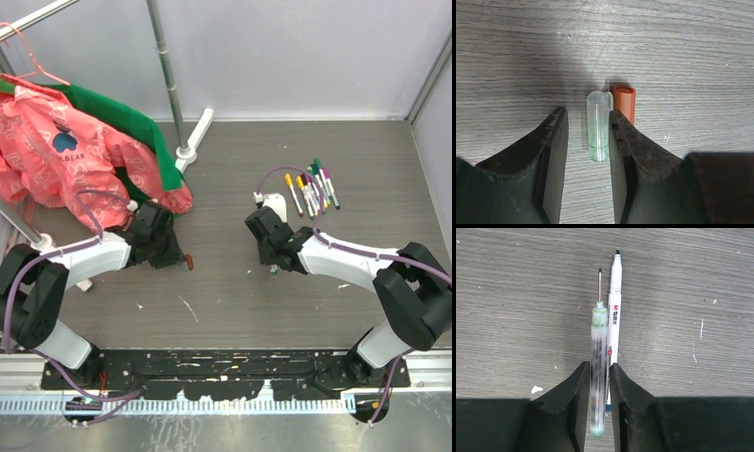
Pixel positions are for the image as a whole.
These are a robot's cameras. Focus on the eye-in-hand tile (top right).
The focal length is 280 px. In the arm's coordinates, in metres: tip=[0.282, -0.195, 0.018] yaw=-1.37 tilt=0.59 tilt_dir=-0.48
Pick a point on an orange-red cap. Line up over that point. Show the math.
Orange-red cap: pixel (624, 103)
Where the gripper would land: (586, 113)
Gap right in the image: about 0.020 m
Gap up in the image: about 0.004 m
Image right, in the arm's axes = (cos(yaw), sin(yaw)) = (cos(-1.37), sin(-1.37)) = (0.199, -0.980)
Image up, in the arm's axes = (-sin(yaw), cos(yaw)) = (0.980, 0.199)
Move = gap right * image right + gap up * image up = 0.020 * (0.199, -0.980) + 0.004 * (0.980, 0.199) = (0.008, -0.019) m
New position = tip + move = (0.282, -0.195) + (0.008, -0.019) = (0.290, -0.214) m
Distance to move = sqrt(0.008^2 + (-0.019)^2) = 0.021 m
Lined up to begin with (within 0.02 m)? 0.021 >= 0.02, so no
